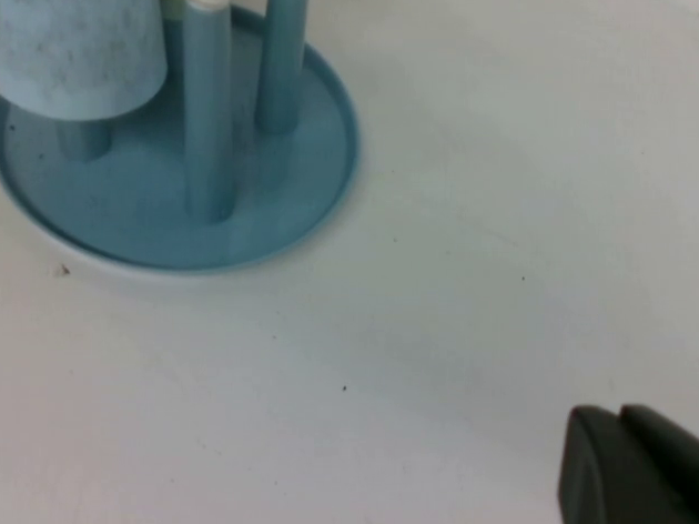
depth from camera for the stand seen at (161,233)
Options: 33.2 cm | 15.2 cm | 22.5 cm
33.2 cm
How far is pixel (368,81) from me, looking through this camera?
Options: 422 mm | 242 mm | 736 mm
422 mm
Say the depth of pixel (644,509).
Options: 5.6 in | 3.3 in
3.3 in
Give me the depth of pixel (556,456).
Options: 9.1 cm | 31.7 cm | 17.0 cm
31.7 cm
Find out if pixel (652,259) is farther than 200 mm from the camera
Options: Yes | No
Yes
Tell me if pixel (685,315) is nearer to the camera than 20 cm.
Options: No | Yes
No
